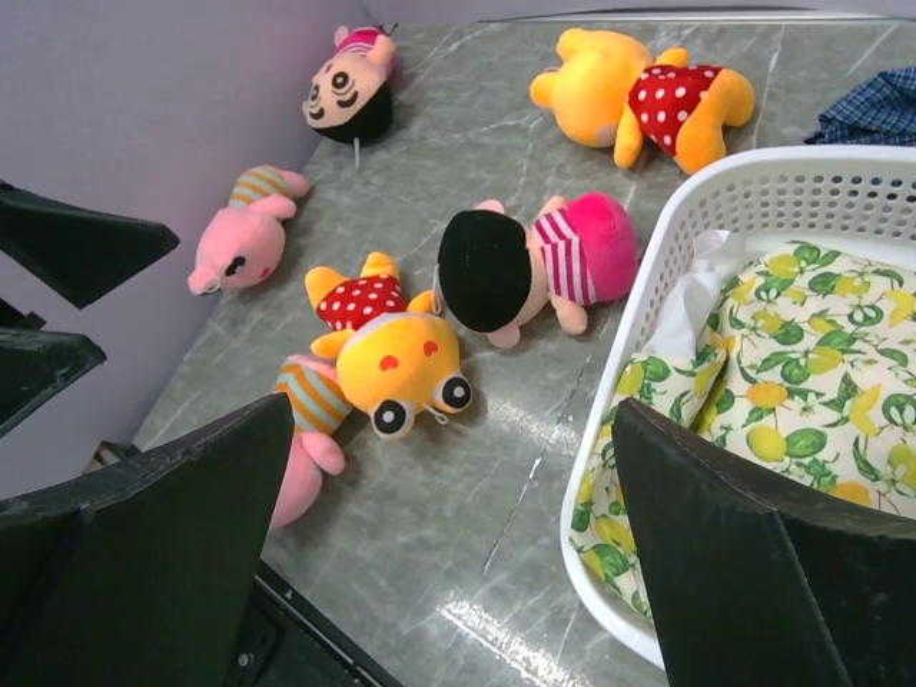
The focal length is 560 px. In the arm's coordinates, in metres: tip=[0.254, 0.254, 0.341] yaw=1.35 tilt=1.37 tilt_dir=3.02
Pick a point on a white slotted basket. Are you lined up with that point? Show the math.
White slotted basket: pixel (837, 196)
Where the gripper would land if it went straight down: (659, 551)
Error right in the image ~ 0.168 m
Error up in the image ~ 0.228 m
Image right, in the arm's axes = (cos(yaw), sin(yaw)) = (cos(1.35), sin(1.35)) = (0.219, 0.976)
Image up, in the arm's axes = (-sin(yaw), cos(yaw)) = (-0.976, 0.219)
Move = error right * image right + error up * image up = 0.168 * (0.219, 0.976) + 0.228 * (-0.976, 0.219) = (-0.186, 0.214) m
Goal = tip + move = (0.254, 0.254) + (-0.186, 0.214) = (0.068, 0.468) m
Length of the move = sqrt((-0.186)**2 + 0.214**2) = 0.284 m
Lined up (within 0.02 m)? 0.284 >= 0.02, so no
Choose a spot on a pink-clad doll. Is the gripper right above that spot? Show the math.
Pink-clad doll: pixel (501, 268)
Where the gripper would land if it went straight down: (659, 551)
Error right in the image ~ -0.084 m
Error up in the image ~ 0.221 m
Image right, in the arm's axes = (cos(yaw), sin(yaw)) = (cos(1.35), sin(1.35)) = (0.219, 0.976)
Image up, in the arm's axes = (-sin(yaw), cos(yaw)) = (-0.976, 0.219)
Move = error right * image right + error up * image up = -0.084 * (0.219, 0.976) + 0.221 * (-0.976, 0.219) = (-0.234, -0.034) m
Goal = tip + move = (0.254, 0.254) + (-0.234, -0.034) = (0.020, 0.220) m
Length of the move = sqrt((-0.234)**2 + (-0.034)**2) = 0.236 m
Lined up (within 0.02 m)? 0.236 >= 0.02, so no
